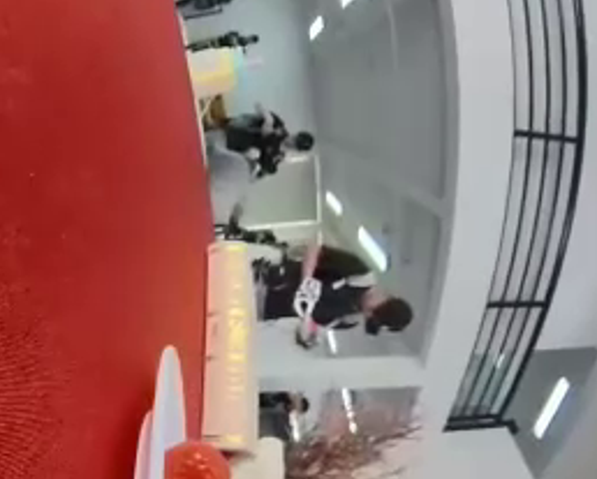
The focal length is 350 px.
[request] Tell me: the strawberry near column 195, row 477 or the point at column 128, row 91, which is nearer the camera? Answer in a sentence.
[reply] The strawberry near column 195, row 477 is in front.
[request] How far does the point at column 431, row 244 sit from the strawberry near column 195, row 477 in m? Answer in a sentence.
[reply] They're about 3.57 metres apart.
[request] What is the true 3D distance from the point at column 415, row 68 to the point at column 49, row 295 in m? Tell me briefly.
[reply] 3.89 metres or so.
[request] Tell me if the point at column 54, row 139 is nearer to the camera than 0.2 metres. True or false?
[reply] true
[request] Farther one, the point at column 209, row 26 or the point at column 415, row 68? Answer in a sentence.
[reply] The point at column 209, row 26 is more distant.
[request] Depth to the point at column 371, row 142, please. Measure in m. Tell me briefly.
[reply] Estimated at 4.66 metres.
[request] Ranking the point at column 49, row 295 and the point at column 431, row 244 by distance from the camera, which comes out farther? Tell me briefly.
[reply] Looks like the point at column 431, row 244.
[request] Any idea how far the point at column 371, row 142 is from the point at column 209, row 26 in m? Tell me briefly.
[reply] Around 2.37 metres, point to point.
